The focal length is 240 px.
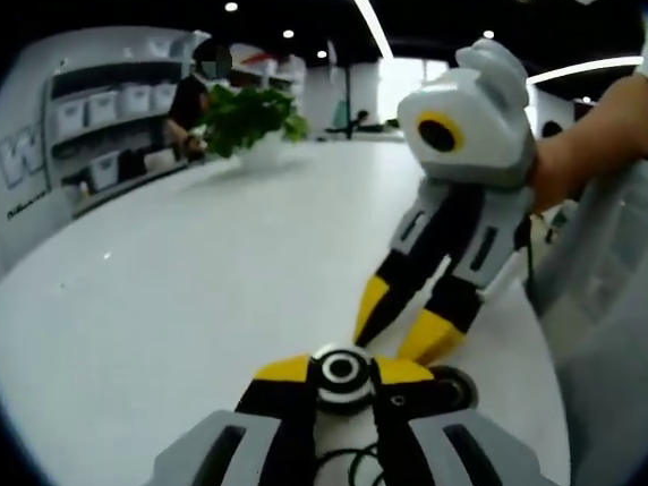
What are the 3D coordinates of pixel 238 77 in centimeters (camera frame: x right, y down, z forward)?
(-119.4, -223.0, 255.3)

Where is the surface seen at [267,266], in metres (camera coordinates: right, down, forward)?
(-0.060, 0.025, 0.252)

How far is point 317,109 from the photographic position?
4.47 metres

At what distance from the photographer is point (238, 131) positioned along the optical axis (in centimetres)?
61.1

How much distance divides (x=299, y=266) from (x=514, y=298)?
227 mm

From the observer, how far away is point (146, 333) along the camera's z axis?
161mm

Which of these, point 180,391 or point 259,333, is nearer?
point 180,391

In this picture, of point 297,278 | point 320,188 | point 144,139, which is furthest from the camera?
point 144,139

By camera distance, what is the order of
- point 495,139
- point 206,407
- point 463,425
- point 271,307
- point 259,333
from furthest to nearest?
1. point 271,307
2. point 259,333
3. point 206,407
4. point 495,139
5. point 463,425

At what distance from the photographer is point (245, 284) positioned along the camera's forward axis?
226mm

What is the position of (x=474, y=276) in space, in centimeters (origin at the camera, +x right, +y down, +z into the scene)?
(7.7, 1.7, 10.5)

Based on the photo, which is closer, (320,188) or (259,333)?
(259,333)

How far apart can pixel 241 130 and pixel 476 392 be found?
0.73 m

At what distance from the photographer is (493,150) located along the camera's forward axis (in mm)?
92

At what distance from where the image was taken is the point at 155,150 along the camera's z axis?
2127 mm

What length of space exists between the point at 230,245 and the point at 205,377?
0.640 ft

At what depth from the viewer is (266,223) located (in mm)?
355

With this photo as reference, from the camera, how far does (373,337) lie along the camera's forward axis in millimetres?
152

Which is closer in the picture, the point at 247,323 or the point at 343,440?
the point at 343,440

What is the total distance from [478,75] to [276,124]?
63.9 centimetres

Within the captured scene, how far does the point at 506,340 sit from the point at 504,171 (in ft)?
0.44

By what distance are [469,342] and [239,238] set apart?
0.964 ft

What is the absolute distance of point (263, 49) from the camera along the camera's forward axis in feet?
10.06
